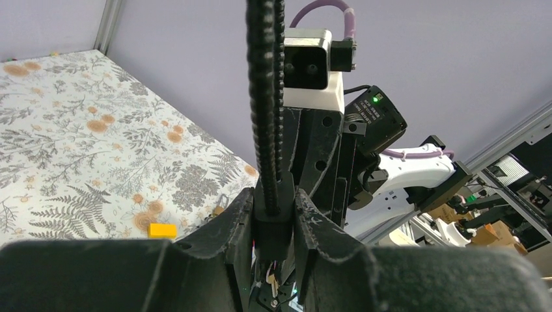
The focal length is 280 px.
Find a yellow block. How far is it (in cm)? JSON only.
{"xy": [159, 231], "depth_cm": 53.3}
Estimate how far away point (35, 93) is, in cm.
59.5
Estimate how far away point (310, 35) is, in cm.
20.2
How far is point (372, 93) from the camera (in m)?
0.28
